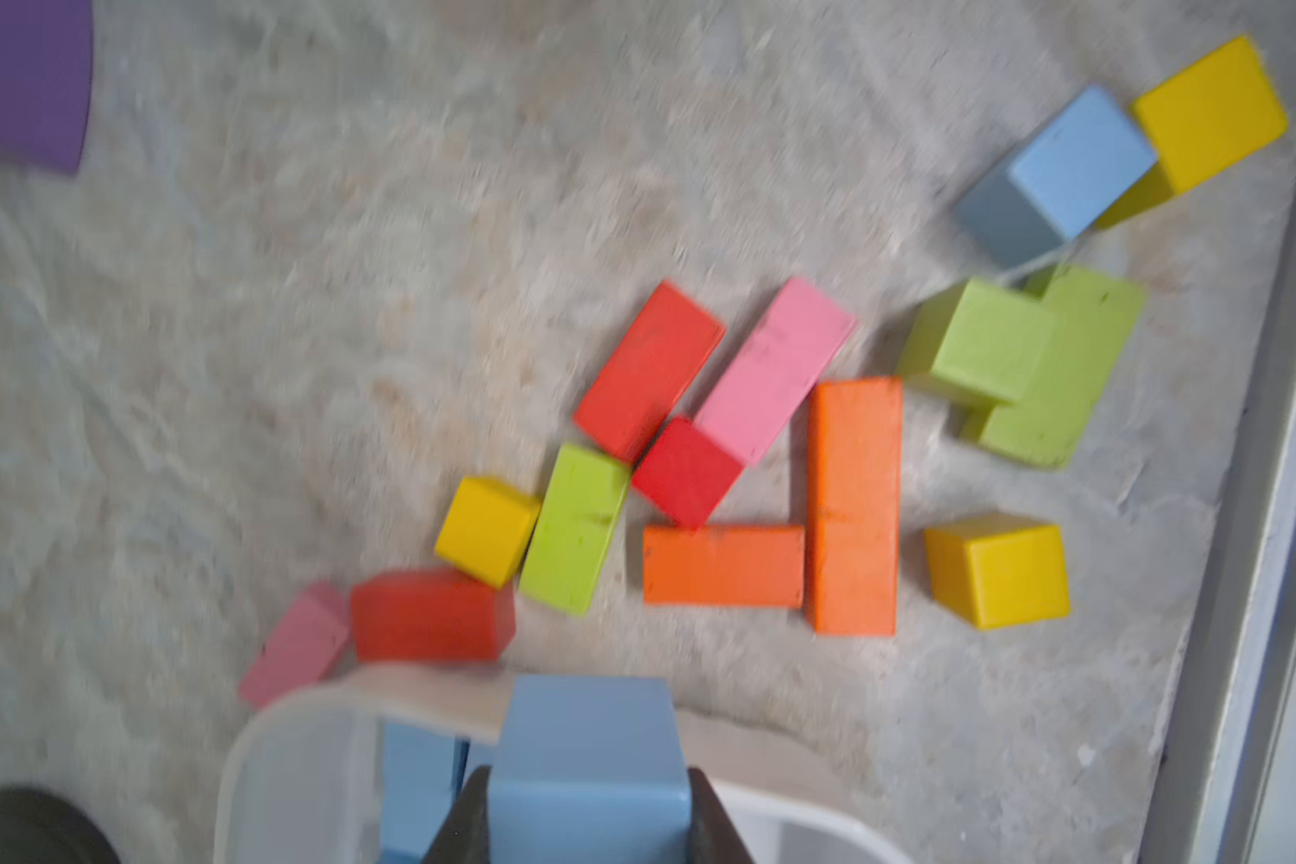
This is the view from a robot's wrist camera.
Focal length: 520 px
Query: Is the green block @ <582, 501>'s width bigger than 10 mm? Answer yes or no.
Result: yes
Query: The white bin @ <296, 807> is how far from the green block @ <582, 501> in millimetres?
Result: 166 mm
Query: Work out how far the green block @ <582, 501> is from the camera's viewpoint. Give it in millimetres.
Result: 201 mm
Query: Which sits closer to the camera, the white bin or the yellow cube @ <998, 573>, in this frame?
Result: the yellow cube
